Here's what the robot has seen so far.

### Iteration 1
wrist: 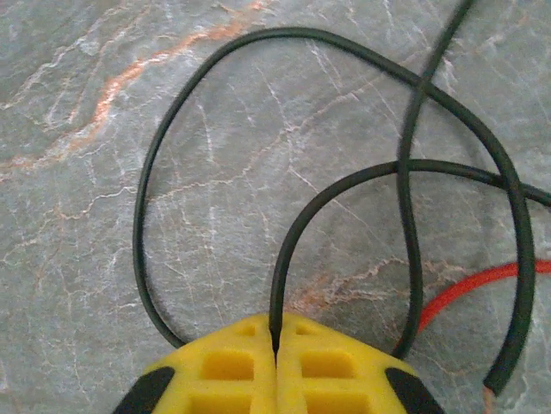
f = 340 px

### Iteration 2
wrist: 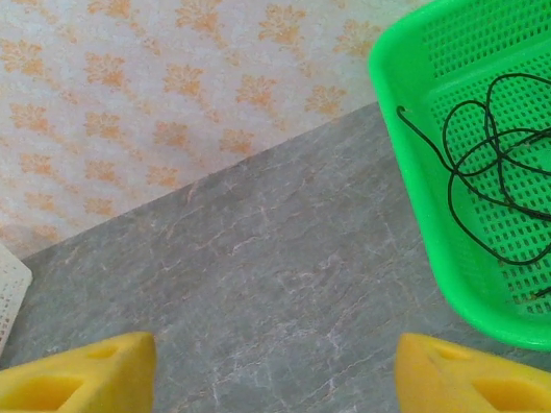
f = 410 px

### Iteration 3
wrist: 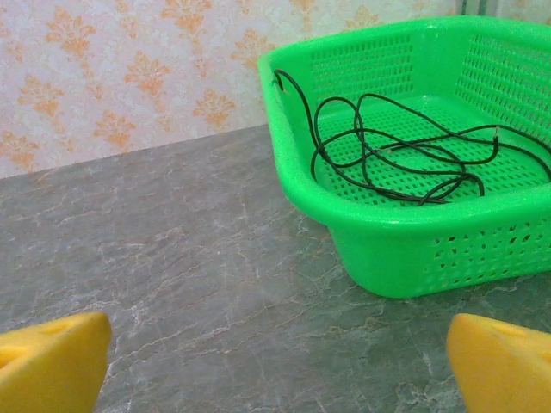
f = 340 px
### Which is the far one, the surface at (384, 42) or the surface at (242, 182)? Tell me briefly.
I think the surface at (384, 42).

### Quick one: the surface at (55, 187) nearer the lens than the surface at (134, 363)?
nope

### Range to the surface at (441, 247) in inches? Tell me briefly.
It's roughly 6.3 inches from the lens.

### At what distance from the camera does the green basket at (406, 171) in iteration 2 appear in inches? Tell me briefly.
It's roughly 13.8 inches from the lens.

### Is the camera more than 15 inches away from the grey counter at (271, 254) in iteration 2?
yep

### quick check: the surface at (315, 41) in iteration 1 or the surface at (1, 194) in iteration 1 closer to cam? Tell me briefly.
Looks like the surface at (315, 41) in iteration 1.

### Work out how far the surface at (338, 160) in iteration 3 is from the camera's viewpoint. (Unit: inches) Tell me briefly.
The depth is 14.1 inches.

